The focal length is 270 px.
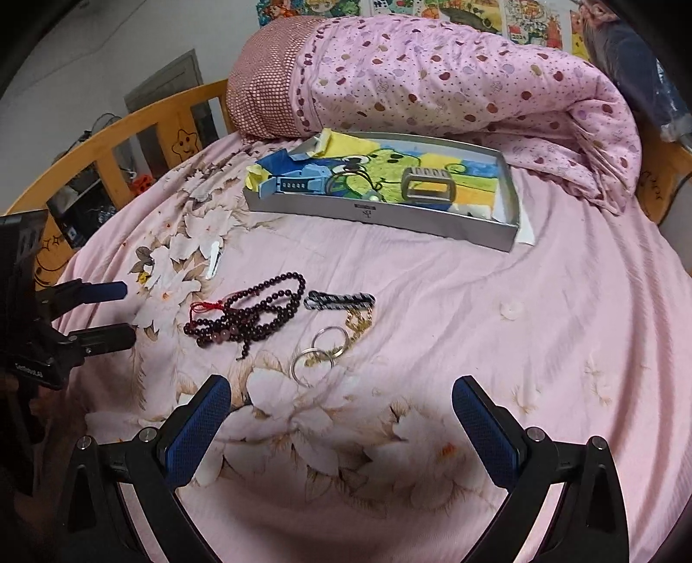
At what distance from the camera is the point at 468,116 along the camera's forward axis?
322 millimetres

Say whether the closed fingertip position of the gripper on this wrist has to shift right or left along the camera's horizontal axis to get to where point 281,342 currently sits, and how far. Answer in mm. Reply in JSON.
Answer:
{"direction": "left", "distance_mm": 47}

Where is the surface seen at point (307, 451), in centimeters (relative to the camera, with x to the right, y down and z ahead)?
(-2.1, 9.2, 14.4)

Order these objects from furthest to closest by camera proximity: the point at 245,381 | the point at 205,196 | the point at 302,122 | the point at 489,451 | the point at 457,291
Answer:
the point at 302,122
the point at 205,196
the point at 457,291
the point at 245,381
the point at 489,451

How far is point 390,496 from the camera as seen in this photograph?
12.0 centimetres

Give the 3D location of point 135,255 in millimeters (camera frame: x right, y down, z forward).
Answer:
(-313, -70, 311)

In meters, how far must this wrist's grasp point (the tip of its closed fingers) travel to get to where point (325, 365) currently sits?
0.057

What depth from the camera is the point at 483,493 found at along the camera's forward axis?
0.108 metres

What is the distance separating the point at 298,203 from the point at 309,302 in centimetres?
14.5

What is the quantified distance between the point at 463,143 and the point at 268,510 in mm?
527

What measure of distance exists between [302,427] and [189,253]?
262 millimetres

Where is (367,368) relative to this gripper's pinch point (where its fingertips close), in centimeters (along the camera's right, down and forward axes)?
(1.7, 0.9, 4.8)

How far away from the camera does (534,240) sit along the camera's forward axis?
236 millimetres

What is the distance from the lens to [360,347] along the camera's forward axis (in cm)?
19.0

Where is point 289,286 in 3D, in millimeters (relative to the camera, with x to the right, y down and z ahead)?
(-46, -13, 238)

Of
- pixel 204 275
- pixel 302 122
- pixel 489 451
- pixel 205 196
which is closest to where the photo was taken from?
pixel 489 451

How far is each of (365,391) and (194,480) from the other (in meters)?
0.137

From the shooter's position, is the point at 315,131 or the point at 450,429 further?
the point at 315,131

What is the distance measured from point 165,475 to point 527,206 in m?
0.420

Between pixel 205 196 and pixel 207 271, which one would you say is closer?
pixel 207 271

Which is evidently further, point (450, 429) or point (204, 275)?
point (204, 275)

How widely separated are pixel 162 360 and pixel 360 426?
0.179 m

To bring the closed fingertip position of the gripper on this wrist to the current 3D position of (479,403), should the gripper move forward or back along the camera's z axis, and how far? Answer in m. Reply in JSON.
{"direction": "back", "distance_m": 0.047}

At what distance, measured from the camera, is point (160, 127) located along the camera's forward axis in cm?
42.5

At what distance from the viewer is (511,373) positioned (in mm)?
153

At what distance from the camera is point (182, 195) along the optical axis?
16.94 inches

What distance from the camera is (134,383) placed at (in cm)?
18.1
